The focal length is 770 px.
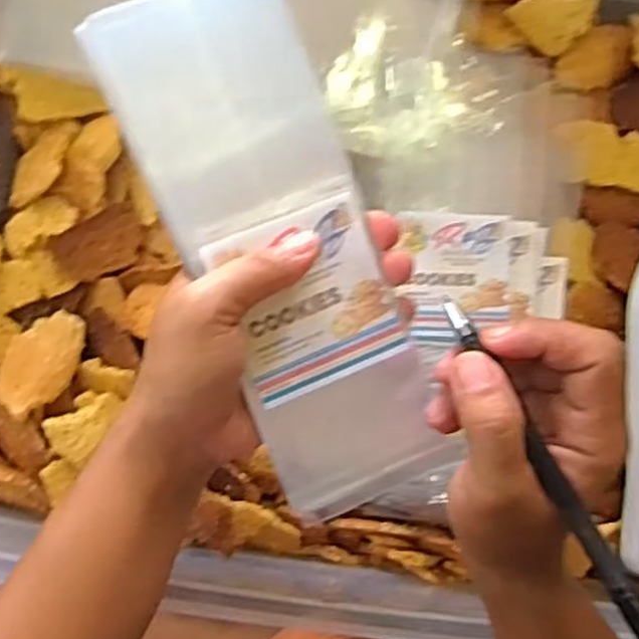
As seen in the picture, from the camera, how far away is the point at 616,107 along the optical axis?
0.539 m

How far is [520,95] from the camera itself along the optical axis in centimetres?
48.1

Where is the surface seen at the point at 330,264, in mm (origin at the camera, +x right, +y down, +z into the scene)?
(4, -23, 339)

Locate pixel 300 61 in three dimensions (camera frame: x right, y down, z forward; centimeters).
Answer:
(-0.9, -10.8, 33.7)

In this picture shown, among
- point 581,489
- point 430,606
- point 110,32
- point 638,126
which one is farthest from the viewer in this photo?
point 638,126

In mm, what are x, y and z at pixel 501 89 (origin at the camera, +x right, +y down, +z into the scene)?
(109, -137, 488)

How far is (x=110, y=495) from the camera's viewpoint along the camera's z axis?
12.34 inches

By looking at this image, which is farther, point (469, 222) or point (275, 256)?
point (469, 222)

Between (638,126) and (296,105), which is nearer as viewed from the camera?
(296,105)

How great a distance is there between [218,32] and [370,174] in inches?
6.46

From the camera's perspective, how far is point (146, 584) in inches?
12.77

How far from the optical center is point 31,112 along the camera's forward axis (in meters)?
0.476

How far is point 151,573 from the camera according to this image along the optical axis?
1.068ft

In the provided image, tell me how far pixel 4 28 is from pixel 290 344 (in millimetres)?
297

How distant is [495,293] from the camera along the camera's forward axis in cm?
47.3

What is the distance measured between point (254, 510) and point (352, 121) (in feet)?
0.772

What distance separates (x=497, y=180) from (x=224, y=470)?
0.775 feet

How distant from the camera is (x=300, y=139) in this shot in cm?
33.6

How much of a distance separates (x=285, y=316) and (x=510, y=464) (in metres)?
0.112

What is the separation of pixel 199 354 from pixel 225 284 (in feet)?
0.097

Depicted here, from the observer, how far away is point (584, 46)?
0.515 meters

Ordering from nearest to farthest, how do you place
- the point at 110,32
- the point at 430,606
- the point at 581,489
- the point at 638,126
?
the point at 581,489, the point at 110,32, the point at 430,606, the point at 638,126
